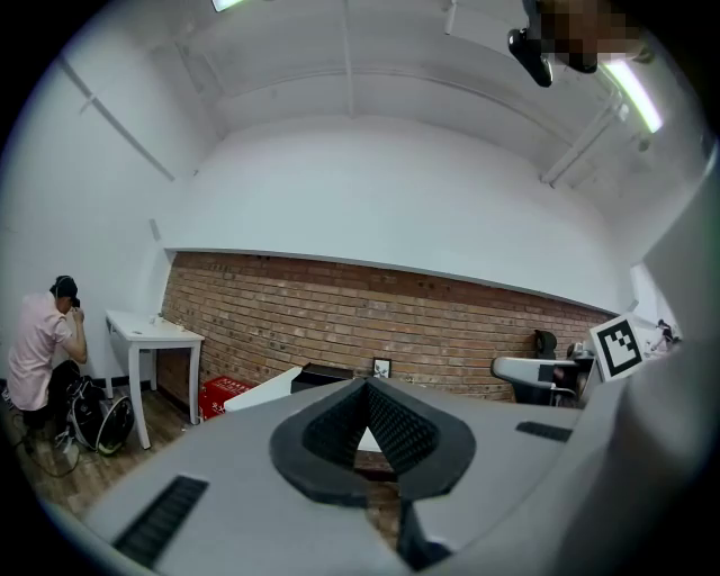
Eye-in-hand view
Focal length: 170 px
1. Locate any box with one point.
x=326, y=374
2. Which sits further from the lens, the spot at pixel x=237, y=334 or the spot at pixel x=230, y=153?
spot at pixel x=230, y=153
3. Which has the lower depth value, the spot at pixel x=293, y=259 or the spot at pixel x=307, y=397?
spot at pixel x=307, y=397
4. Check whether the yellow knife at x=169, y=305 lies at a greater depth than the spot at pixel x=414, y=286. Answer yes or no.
not in this picture
